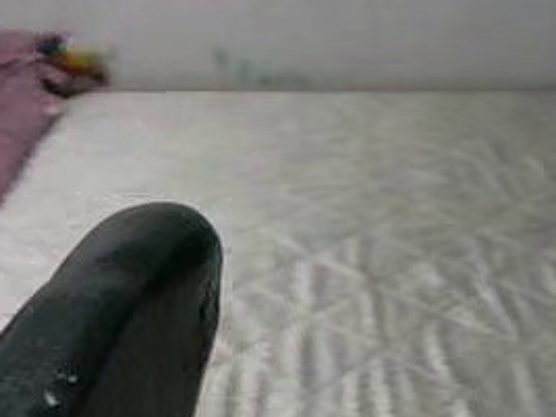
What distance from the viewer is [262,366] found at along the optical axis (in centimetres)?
79.1

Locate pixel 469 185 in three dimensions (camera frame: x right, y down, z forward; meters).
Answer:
(0.257, -0.031, 1.114)

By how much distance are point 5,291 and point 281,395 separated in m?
0.341

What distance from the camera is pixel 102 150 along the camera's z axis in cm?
126.3

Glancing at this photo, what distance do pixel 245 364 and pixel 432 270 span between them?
0.248 meters

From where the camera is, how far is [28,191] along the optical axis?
1.148 metres

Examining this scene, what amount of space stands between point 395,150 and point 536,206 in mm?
253

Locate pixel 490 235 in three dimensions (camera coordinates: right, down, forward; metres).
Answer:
(0.255, 0.033, 0.992)

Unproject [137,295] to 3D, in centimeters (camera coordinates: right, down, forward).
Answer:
(-1.2, 0.8, 8.1)

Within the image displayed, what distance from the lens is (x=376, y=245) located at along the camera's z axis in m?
0.979

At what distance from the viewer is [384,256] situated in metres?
0.958

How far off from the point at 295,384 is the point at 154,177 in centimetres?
49.1

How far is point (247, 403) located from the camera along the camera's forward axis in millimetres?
744

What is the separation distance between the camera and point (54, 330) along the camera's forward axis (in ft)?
0.248

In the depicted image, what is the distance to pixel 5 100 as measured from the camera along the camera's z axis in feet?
4.489

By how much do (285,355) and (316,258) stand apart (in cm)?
18.2

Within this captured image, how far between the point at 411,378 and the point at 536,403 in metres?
0.114

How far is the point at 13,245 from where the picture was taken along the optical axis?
101.8 centimetres
